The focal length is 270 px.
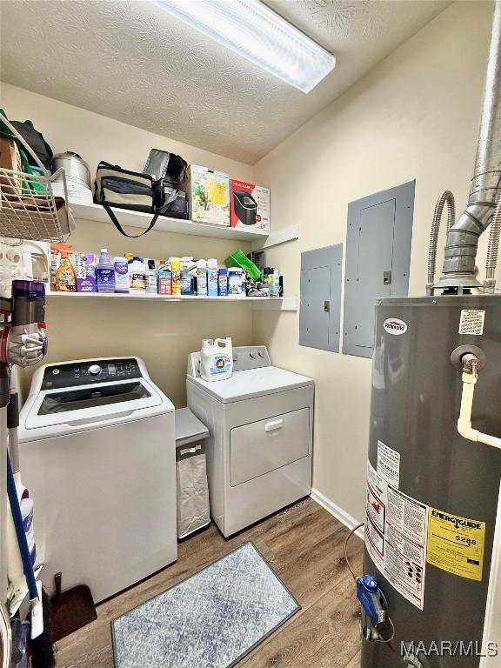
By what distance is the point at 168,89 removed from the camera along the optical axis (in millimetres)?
1538

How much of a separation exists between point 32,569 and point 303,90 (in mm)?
2347

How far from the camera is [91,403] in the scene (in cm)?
158

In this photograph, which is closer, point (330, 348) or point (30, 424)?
point (30, 424)

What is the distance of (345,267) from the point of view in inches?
65.3

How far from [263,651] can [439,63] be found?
263cm

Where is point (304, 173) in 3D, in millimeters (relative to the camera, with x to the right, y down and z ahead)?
(387, -1143, 1902)

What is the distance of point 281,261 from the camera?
7.16 ft

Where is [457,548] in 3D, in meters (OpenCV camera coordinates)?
(0.53, 0.55, 0.68)

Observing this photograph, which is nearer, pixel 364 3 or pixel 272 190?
pixel 364 3

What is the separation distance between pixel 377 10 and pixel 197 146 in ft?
4.41

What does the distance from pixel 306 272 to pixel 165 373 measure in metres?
1.34

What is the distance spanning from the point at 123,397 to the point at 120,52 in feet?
5.91

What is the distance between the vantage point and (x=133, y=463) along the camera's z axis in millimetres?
1299

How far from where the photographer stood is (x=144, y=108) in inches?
66.4

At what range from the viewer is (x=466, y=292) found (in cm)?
83

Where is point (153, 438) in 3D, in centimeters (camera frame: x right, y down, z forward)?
(-49, 53, 134)

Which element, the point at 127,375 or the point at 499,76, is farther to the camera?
the point at 127,375

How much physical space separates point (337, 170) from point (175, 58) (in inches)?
41.2

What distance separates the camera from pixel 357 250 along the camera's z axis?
158 cm

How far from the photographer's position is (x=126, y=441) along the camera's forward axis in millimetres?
1272

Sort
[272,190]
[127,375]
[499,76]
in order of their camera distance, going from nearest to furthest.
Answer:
[499,76] < [127,375] < [272,190]

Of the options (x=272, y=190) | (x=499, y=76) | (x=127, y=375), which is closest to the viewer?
(x=499, y=76)
